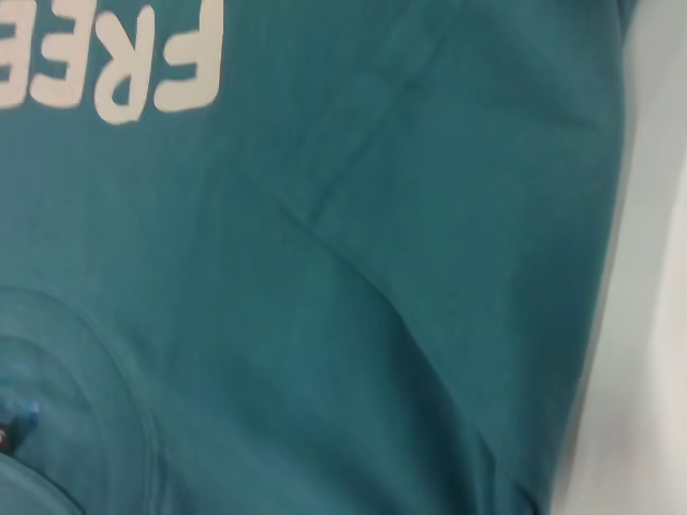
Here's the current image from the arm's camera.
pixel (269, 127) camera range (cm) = 25.4
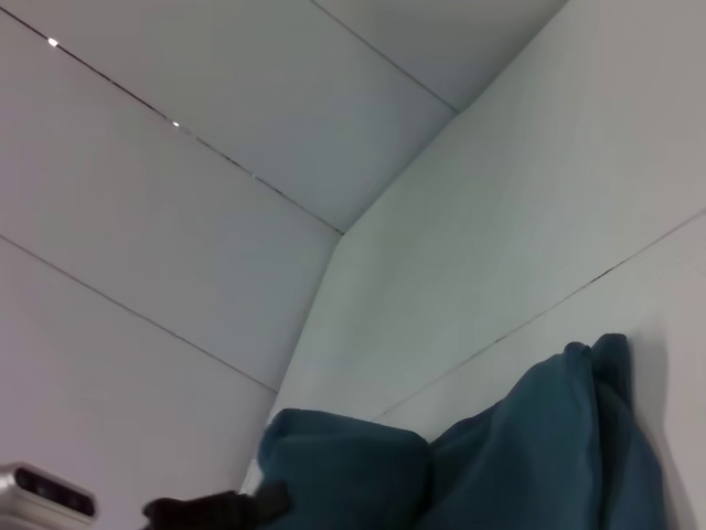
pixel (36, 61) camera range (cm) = 110.9
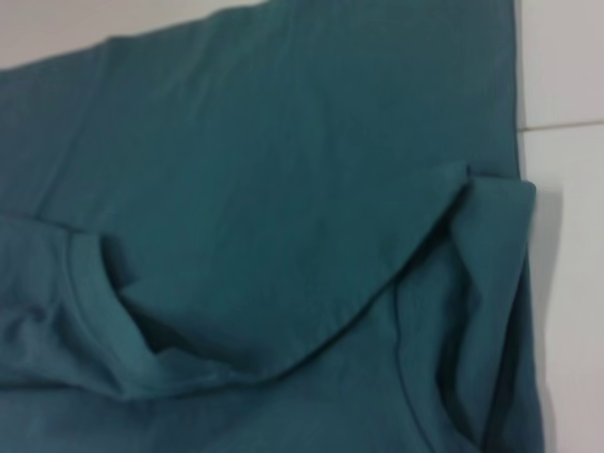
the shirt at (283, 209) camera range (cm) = 36.1
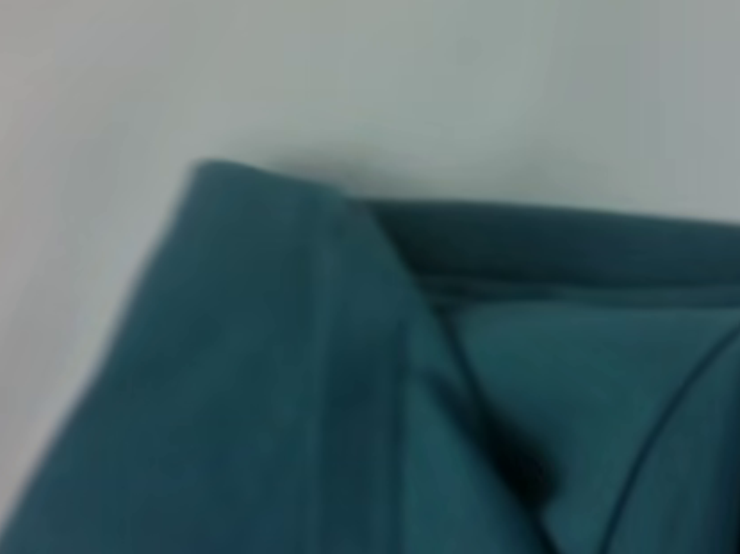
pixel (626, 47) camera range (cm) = 30.9
